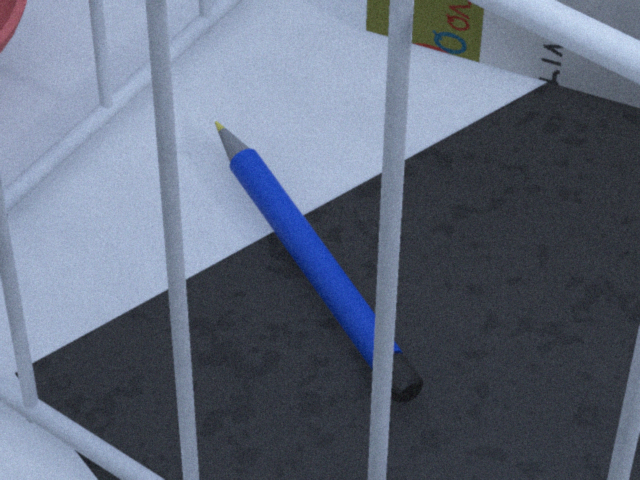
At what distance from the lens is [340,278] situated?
53.9 cm

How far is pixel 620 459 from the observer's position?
36.5 centimetres

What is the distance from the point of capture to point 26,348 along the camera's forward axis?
0.495 meters

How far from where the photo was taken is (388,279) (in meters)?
0.375

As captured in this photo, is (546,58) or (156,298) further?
(546,58)

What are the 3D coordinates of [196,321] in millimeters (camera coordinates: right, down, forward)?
(-33, 22, 540)

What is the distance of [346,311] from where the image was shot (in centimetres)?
53.2

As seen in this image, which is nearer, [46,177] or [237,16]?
[46,177]

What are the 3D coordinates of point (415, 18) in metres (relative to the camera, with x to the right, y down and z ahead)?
(0.029, -0.066, 0.600)

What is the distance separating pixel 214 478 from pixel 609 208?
0.465ft

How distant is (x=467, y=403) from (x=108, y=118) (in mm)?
140

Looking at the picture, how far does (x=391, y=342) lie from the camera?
39.1cm

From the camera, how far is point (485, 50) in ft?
1.965

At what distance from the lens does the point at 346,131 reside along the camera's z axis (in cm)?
58.7

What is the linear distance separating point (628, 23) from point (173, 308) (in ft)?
0.646

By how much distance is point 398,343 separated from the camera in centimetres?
53.6

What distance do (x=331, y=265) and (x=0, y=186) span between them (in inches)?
4.70

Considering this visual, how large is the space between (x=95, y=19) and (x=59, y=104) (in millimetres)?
45

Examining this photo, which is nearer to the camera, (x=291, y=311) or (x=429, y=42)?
(x=291, y=311)

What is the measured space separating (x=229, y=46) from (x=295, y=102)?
31 millimetres

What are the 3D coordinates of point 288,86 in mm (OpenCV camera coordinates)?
(-9, -46, 599)
